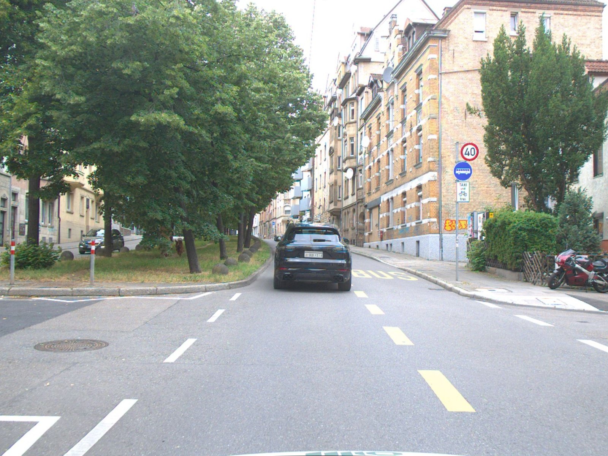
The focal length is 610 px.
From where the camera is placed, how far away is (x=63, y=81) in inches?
590

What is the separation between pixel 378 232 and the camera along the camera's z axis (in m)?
48.4

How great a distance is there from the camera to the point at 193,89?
52.5 feet

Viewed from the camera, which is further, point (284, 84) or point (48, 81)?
point (284, 84)

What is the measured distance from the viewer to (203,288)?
14.5 meters

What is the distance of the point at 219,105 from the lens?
1595cm

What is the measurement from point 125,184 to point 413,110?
25005mm

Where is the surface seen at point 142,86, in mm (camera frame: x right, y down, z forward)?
(-4187, -3509, 16029)

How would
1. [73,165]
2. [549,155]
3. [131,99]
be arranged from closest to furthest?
[73,165] < [131,99] < [549,155]

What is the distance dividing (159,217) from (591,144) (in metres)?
14.9

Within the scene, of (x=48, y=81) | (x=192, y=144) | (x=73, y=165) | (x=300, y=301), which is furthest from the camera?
(x=192, y=144)

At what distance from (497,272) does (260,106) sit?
34.3ft

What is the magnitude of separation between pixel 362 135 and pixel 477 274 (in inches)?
1392

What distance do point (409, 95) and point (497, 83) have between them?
53.7 feet

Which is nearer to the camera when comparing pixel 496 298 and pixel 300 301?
pixel 300 301

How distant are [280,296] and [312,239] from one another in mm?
2179

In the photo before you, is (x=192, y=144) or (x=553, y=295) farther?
(x=192, y=144)

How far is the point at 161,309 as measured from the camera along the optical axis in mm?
11407

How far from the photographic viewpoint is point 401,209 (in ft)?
130

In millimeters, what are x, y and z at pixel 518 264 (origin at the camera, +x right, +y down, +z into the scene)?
(6954, 1125, 19744)

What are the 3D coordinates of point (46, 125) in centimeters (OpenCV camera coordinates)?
(-699, -265, 1687)

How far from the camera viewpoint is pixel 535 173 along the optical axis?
73.9 ft

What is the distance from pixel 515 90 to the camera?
2193 cm
